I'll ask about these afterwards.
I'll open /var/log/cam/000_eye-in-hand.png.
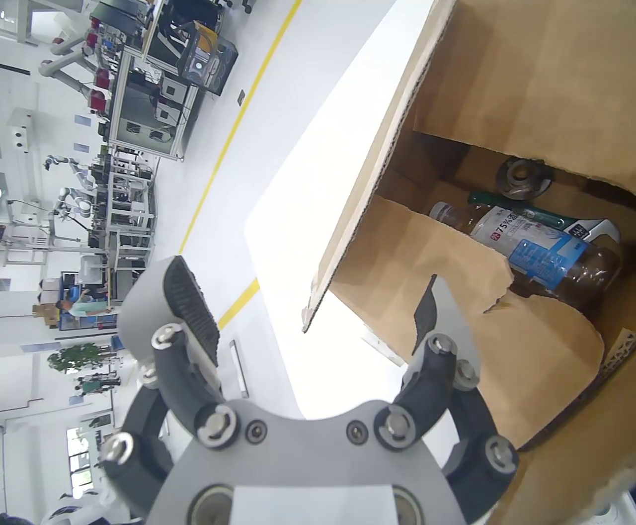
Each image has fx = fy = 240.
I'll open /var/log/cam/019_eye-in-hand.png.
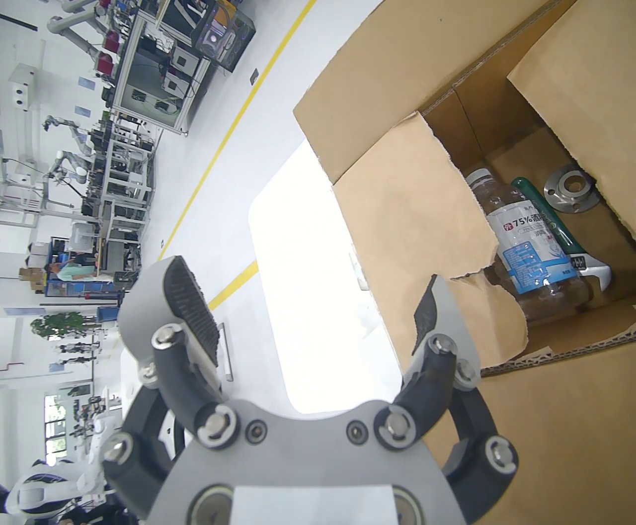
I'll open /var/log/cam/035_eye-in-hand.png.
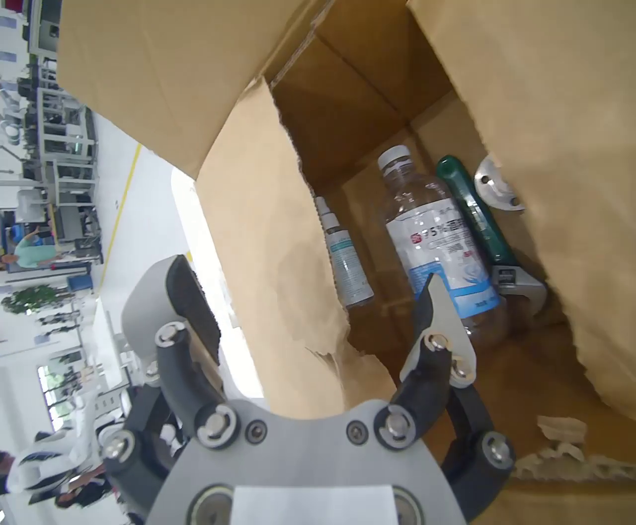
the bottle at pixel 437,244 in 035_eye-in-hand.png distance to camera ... 18.4 cm
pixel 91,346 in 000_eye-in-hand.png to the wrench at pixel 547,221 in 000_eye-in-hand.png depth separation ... 491.6 cm
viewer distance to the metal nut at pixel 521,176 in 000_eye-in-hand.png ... 26.8 cm
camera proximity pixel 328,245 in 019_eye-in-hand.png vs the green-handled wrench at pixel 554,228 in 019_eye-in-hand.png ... The green-handled wrench at pixel 554,228 in 019_eye-in-hand.png
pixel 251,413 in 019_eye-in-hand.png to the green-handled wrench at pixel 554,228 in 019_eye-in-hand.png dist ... 36.0 cm
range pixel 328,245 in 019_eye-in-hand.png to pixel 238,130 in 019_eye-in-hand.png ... 216.6 cm
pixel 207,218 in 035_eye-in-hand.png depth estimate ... 21.0 cm
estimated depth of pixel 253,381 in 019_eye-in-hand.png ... 172.3 cm
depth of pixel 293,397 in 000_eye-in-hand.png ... 150.7 cm
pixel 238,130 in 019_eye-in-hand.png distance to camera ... 216.2 cm
